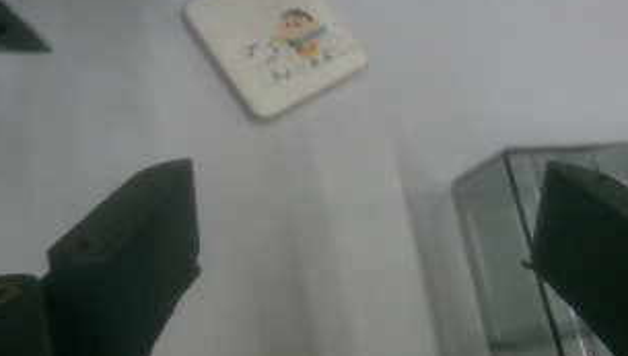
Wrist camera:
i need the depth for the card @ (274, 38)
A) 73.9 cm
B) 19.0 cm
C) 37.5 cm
B

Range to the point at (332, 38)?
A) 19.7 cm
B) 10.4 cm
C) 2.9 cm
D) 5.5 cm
A

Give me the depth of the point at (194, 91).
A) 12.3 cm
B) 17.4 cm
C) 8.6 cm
B

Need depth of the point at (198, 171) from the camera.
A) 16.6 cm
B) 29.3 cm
A

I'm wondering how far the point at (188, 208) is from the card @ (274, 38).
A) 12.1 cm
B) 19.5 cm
A

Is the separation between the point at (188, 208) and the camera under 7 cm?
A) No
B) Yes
A

